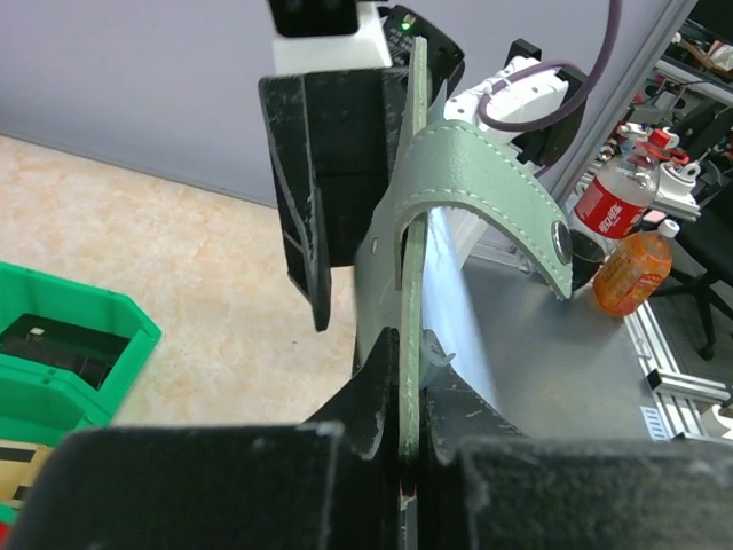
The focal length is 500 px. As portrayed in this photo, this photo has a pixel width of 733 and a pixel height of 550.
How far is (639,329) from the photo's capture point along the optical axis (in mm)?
933

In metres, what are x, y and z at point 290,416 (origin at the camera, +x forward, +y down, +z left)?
(0.623, 0.175, 0.093)

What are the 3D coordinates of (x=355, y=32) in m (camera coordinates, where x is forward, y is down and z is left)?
(0.241, -0.118, 0.005)

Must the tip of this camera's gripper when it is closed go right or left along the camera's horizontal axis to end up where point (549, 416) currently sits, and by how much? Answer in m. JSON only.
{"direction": "right", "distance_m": 0.262}

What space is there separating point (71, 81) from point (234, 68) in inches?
10.89

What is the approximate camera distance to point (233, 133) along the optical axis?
2.883ft

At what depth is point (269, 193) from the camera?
0.951 m

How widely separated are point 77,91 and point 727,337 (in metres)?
2.924

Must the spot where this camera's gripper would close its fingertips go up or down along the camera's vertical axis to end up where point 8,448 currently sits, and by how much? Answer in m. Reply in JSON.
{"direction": "down", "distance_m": 0.149}

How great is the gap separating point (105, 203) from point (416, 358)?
2.697 feet

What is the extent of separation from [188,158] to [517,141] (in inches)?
24.23

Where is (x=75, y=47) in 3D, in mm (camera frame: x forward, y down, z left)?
(807, -355, 453)

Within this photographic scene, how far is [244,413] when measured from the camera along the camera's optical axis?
612 mm

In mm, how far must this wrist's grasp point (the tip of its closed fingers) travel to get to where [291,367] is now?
548

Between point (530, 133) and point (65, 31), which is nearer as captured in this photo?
point (530, 133)

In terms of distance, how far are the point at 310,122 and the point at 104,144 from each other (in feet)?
2.687

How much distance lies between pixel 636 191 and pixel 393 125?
0.715 m

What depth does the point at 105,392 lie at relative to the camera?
1.766 ft

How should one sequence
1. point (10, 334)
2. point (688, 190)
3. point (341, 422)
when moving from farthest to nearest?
1. point (688, 190)
2. point (10, 334)
3. point (341, 422)

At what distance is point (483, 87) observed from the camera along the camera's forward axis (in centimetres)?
45.8

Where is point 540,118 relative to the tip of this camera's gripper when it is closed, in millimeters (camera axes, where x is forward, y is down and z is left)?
(342, -179, -164)

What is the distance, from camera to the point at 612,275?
2.984ft

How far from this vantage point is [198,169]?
933 mm

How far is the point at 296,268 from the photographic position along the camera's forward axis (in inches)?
10.13

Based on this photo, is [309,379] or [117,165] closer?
[309,379]

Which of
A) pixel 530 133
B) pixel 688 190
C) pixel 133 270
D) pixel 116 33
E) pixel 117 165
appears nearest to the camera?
pixel 530 133

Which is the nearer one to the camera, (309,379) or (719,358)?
(309,379)
